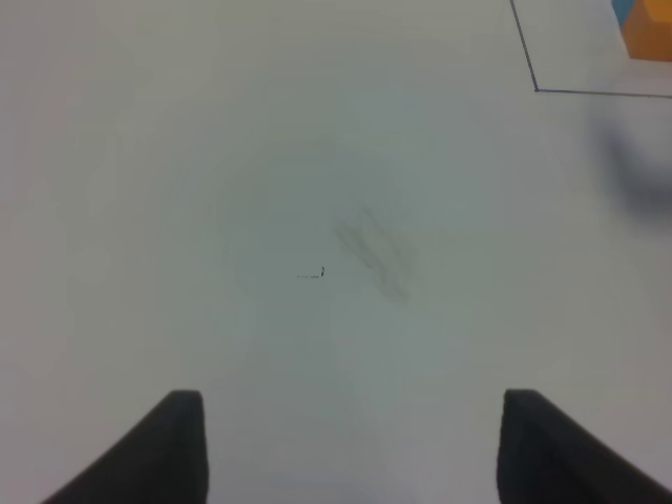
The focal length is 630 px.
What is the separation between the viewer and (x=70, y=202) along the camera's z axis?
0.399 meters

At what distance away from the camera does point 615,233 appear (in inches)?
17.13

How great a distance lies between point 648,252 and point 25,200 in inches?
15.82

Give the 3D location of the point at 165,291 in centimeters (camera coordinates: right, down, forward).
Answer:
(-10.3, 2.1, 37.3)

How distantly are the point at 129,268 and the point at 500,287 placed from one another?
226mm

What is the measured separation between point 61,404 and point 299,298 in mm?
139

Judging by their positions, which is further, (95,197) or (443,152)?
(443,152)

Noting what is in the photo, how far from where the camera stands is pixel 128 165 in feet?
1.375

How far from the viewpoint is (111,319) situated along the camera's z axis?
360mm

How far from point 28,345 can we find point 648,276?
37.7 cm

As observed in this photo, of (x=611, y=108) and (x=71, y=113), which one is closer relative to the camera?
(x=71, y=113)

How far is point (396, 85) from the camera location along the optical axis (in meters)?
0.489

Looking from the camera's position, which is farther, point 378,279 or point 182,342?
point 378,279

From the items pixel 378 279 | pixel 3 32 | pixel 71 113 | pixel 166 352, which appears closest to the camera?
pixel 166 352

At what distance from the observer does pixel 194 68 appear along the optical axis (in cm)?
47.4

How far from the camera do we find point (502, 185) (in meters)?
0.447

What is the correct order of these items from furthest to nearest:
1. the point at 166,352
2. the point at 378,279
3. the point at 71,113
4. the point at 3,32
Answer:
the point at 3,32, the point at 71,113, the point at 378,279, the point at 166,352

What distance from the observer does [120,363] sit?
1.137ft

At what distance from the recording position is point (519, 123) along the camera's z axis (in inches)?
19.00

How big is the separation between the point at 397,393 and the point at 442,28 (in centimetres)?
32.2

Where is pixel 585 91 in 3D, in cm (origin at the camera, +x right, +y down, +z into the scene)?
(19.4, -13.1, 51.2)

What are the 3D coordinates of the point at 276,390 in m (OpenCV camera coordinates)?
(-0.036, 0.073, 0.348)

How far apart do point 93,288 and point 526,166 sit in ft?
0.988
